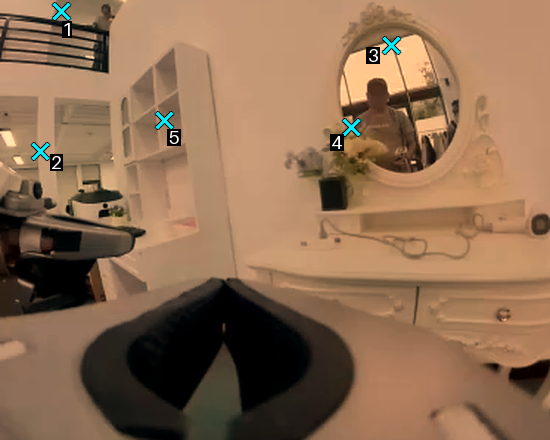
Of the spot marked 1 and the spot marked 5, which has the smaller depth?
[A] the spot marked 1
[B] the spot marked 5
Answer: B
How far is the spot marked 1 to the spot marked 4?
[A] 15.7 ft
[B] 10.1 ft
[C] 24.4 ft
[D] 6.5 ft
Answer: A
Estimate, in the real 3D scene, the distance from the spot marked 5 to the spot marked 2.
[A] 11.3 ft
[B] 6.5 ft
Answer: B
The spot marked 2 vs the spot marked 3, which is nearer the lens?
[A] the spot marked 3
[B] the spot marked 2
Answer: A
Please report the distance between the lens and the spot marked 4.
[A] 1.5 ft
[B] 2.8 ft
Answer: B
